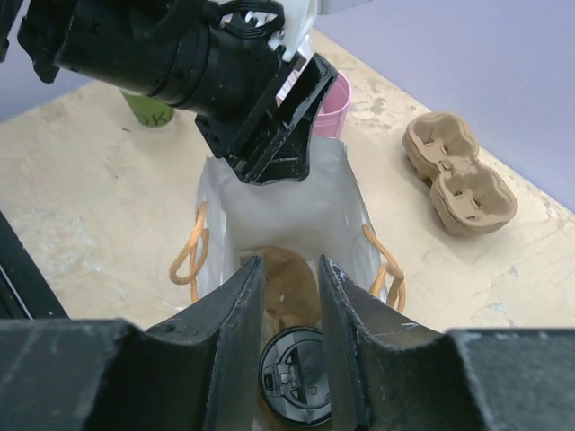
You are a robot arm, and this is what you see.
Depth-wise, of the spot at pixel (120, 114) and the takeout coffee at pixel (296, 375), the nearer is the takeout coffee at pixel (296, 375).
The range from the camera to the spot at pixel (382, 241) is 55.1 centimeters.
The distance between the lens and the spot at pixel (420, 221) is 57.3 centimeters.
